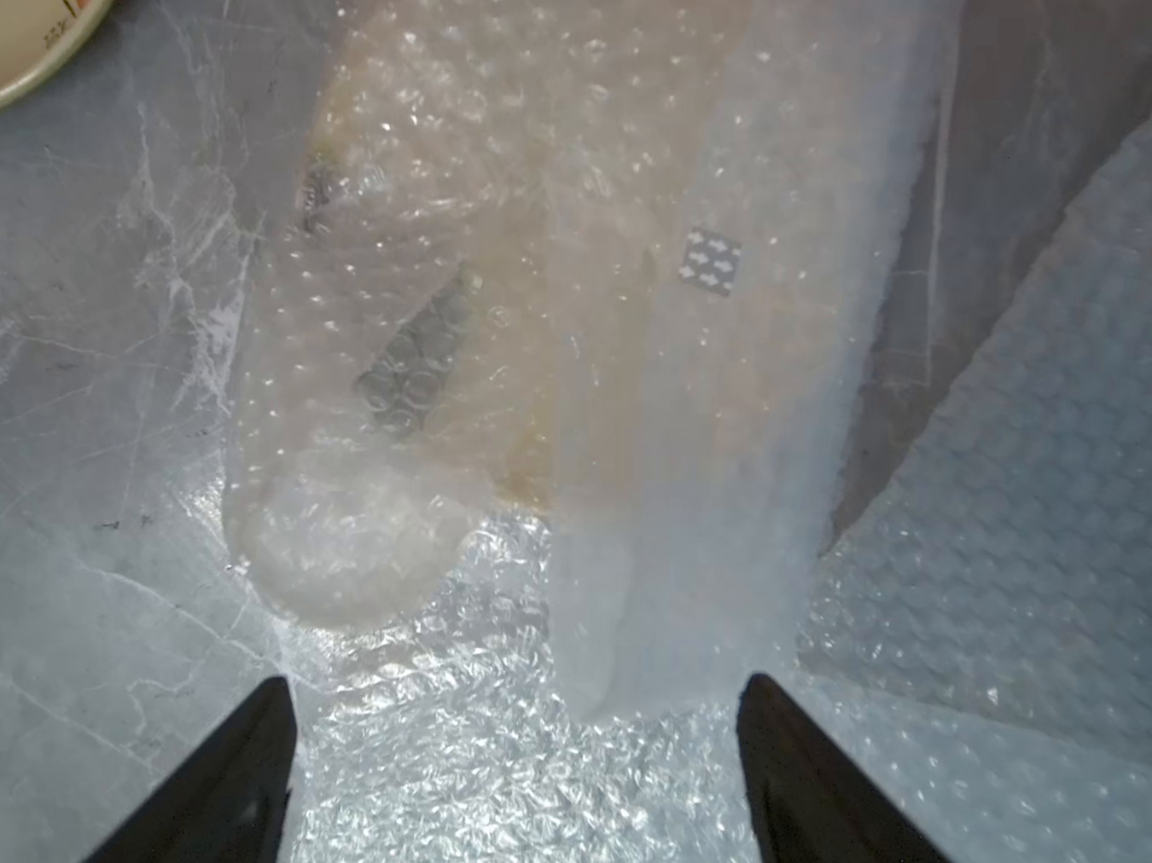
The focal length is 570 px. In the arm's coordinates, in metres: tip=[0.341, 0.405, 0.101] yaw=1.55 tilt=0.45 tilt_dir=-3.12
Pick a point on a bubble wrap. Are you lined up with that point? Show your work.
Bubble wrap: at (1088, 576)
Where the gripper would land: (526, 550)
Error right in the picture ≈ 0.175 m
Error up in the picture ≈ -0.003 m
Picture right, in the arm's axes = (cos(yaw), sin(yaw)) = (cos(1.55), sin(1.55)) = (0.021, 1.000)
Picture up, in the arm's axes = (-sin(yaw), cos(yaw)) = (-1.000, 0.021)
Move = error right * picture right + error up * picture up = 0.175 * (0.021, 1.000) + (-0.003) * (-1.000, 0.021) = (0.007, 0.175) m
New position = tip + move = (0.341, 0.405) + (0.007, 0.175) = (0.348, 0.580) m
Length of the move = sqrt(0.007^2 + 0.175^2) = 0.175 m
Lined up (within 0.02 m)? 0.175 >= 0.02, so no
